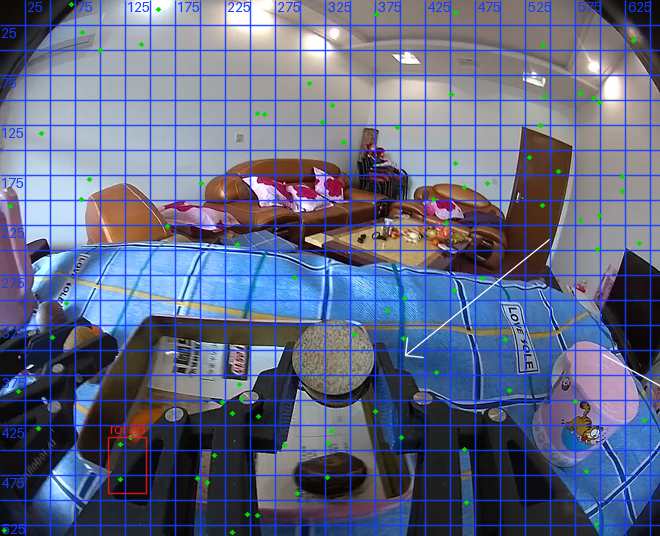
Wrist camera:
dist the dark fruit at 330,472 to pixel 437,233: 1.82 metres.
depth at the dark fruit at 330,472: 0.11 metres.
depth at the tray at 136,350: 0.16 metres.
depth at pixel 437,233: 1.69 metres.
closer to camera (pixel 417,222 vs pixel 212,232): Pixel 212,232.
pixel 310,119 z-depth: 2.82 metres.
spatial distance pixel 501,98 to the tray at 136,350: 4.59 metres.
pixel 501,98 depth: 2.43 metres.
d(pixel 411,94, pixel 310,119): 1.92 metres.
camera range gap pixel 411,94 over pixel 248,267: 2.92 metres.
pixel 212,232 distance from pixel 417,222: 1.63 metres.
